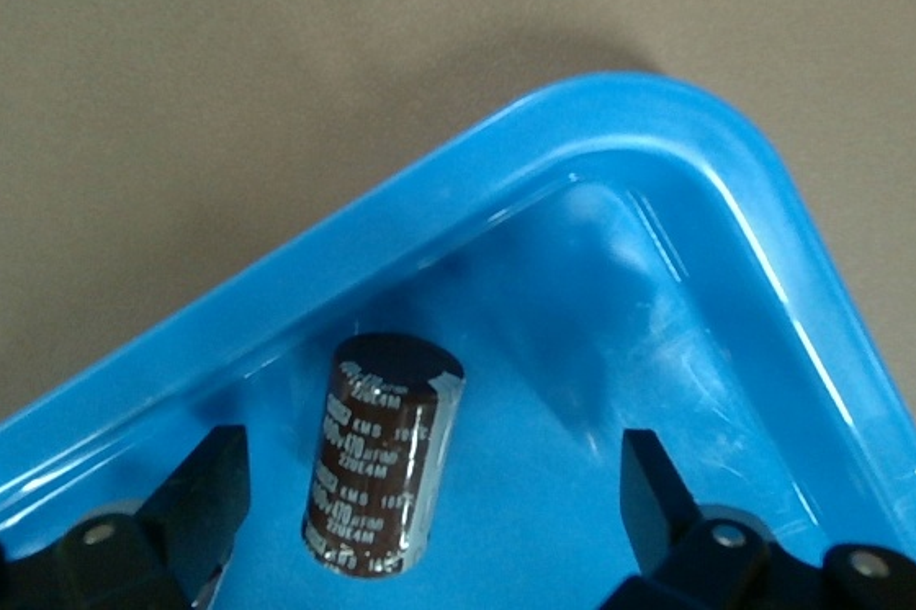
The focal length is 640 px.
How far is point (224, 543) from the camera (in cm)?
13.8
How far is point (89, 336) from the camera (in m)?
0.157
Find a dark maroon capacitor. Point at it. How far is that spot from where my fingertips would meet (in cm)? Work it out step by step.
Where the fingertips would meet: pixel (434, 464), depth ≈ 16.4 cm
Dark maroon capacitor: pixel (395, 388), depth ≈ 12.7 cm
Ahead = object depth - fingertip depth = 12.7 - 16.4 = -3.7 cm
Right of the fingertips ≈ -0.6 cm
Down from the fingertips ≈ -2.9 cm
Total distance = sqrt(ahead^2 + right^2 + down^2) = sqrt((-3.7)^2 + (-0.6)^2 + (-2.9)^2) = 4.7 cm
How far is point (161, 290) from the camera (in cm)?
15.4
